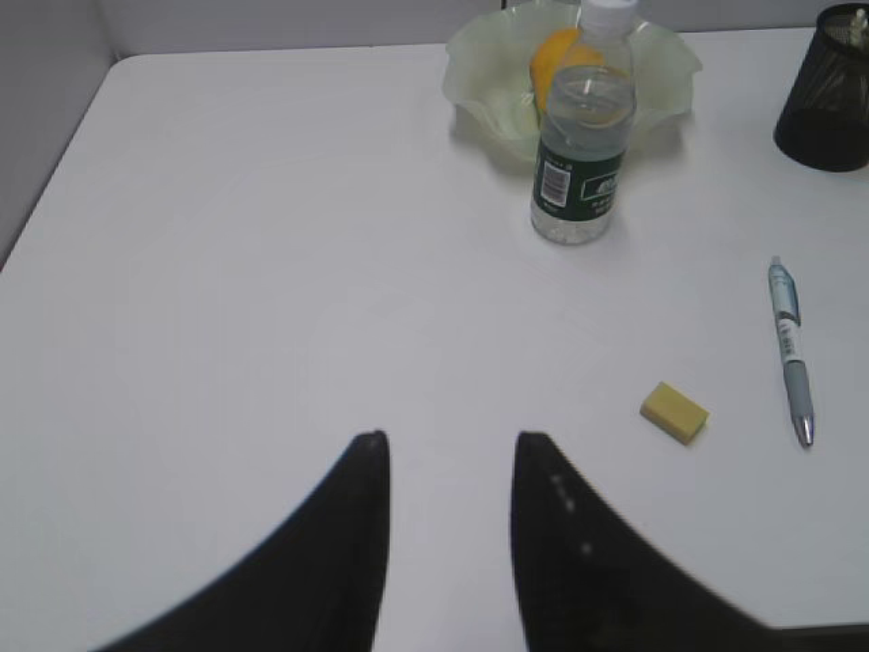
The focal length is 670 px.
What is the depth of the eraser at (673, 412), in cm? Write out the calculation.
Actual size ≈ 2.3 cm
Endpoints: (663, 428), (684, 397)
Size in pixels = √((684 − 663)² + (428 − 397)²) = 37 px
Depth = focal length × actual size / size in pixels = 670 × 2.3 / 37 = 41.6 cm
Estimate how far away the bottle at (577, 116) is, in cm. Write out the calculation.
Actual size ≈ 5.3 cm
Endpoints: (546, 110), (628, 128)
Size in pixels = √((628 − 546)² + (128 − 110)²) = 84 px
Depth = focal length × actual size / size in pixels = 670 × 5.3 / 84 = 42.3 cm
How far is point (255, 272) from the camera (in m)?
0.484
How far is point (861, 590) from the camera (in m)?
0.330
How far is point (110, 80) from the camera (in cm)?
65.9
